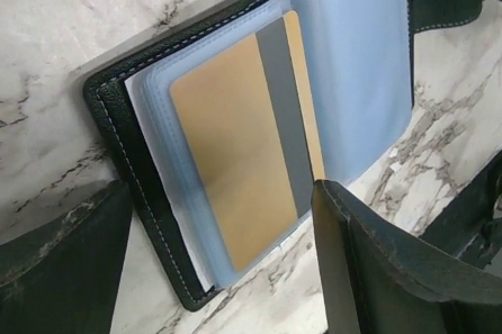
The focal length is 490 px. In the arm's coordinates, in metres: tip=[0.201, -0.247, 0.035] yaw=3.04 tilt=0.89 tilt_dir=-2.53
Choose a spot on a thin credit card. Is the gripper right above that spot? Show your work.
Thin credit card: pixel (241, 98)
Going straight down, the gripper lands at: (197, 177)
Gap right in the picture ≈ 0.018 m
Gap up in the picture ≈ 0.024 m
Picture right, in the arm's axes = (cos(yaw), sin(yaw)) = (cos(3.04), sin(3.04)) = (-0.995, 0.101)
Picture up, in the arm's axes = (-sin(yaw), cos(yaw)) = (-0.101, -0.995)
Move = gap right · picture right + gap up · picture up = 0.018 · (-0.995, 0.101) + 0.024 · (-0.101, -0.995) = (-0.020, -0.022) m
New position = tip + move = (0.201, -0.247) + (-0.020, -0.022) = (0.181, -0.269) m
Length of the move = √((-0.020)² + (-0.022)²) = 0.030 m
Lined up (within 0.02 m)? 0.030 ≥ 0.02, so no
